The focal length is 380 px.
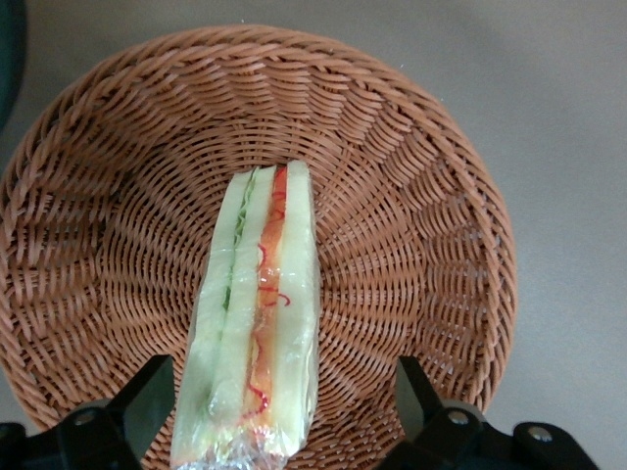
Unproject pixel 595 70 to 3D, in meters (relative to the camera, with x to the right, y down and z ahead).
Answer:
(0.175, -0.106, 0.238)

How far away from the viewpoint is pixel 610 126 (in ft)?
0.799

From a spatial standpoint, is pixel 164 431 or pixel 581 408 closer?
pixel 164 431

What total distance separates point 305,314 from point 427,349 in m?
0.116

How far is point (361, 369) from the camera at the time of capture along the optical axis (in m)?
0.256

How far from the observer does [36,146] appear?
0.643 ft

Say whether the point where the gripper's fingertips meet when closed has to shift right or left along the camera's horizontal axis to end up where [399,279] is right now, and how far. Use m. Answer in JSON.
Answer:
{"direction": "right", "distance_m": 0.066}

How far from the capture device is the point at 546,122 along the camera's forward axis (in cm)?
24.3

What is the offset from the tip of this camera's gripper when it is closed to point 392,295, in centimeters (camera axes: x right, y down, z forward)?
(6.1, -1.7, 8.3)

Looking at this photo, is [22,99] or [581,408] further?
[581,408]

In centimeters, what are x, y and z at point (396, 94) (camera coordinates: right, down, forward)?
(3.9, -7.1, 18.6)

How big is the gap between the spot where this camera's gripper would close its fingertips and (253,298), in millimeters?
31

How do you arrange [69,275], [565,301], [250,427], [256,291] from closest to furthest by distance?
[250,427] < [256,291] < [69,275] < [565,301]

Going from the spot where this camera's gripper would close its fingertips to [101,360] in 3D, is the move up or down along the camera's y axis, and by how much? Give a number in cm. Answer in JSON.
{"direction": "down", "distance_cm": 2.8}

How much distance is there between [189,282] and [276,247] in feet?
0.317

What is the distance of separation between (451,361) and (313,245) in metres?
0.116

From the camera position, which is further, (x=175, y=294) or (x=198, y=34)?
(x=175, y=294)

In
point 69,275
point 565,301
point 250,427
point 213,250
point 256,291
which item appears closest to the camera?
point 250,427

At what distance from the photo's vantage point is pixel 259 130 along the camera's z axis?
9.05 inches

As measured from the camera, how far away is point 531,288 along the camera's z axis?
0.861 ft

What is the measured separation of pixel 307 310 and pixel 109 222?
0.506 ft

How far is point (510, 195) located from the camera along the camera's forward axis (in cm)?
25.1

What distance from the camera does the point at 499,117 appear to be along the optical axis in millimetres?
242

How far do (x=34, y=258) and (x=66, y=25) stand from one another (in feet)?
0.472

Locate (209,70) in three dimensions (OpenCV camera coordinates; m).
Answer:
(-0.056, -0.088, 0.197)

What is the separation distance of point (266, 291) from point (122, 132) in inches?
5.14

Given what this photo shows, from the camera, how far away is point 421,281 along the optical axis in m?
0.247
